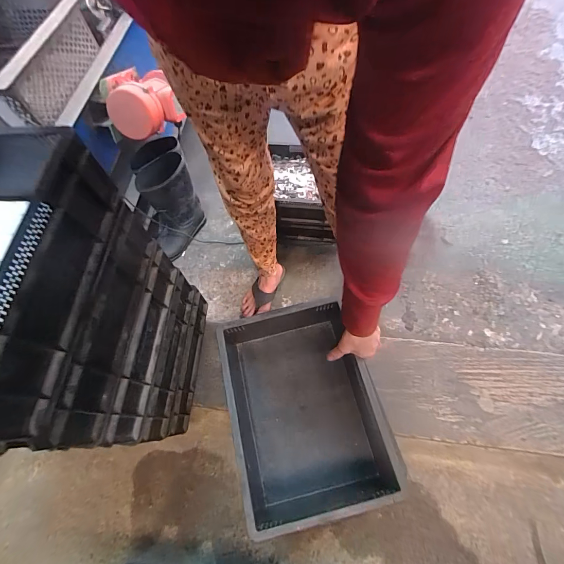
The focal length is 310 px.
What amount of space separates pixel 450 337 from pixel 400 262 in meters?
0.722

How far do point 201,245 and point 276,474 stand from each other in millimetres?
840

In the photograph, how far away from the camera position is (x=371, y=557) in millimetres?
650

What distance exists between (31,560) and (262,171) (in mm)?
991

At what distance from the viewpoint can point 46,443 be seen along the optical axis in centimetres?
33.2

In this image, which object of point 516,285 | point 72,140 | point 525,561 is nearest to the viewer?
point 72,140

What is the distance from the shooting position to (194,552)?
2.180 feet

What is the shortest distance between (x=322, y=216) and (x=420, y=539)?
865 millimetres

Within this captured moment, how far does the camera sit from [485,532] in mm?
651

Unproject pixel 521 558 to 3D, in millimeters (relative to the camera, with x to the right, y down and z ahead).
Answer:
(491, 567, 630)

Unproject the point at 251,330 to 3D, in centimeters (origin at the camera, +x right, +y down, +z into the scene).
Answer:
(-6.8, 10.9, 69.1)

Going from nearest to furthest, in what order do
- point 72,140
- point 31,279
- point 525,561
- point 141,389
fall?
point 31,279, point 72,140, point 141,389, point 525,561

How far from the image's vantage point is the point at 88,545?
681 millimetres

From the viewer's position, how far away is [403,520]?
0.674 meters

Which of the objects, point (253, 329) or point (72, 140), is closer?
point (72, 140)

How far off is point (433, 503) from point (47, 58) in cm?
140.6

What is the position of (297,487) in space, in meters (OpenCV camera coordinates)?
(0.028, 0.373, 0.557)

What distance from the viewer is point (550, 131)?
124.4cm

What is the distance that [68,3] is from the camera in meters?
0.784

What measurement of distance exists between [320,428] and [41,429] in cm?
45.1

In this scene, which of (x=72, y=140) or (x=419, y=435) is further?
(x=419, y=435)

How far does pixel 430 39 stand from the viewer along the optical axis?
16.5 centimetres

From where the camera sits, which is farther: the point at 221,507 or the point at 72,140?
the point at 221,507
